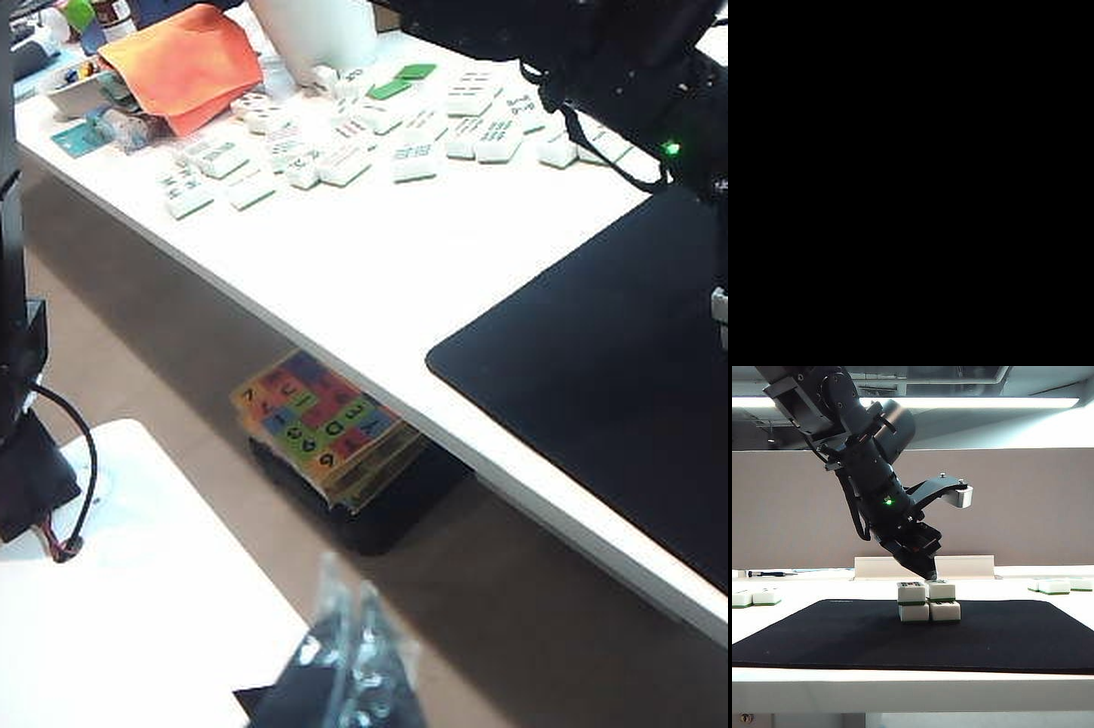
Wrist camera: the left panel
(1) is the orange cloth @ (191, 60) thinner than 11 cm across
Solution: no
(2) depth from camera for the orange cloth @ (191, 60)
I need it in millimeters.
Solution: 1014
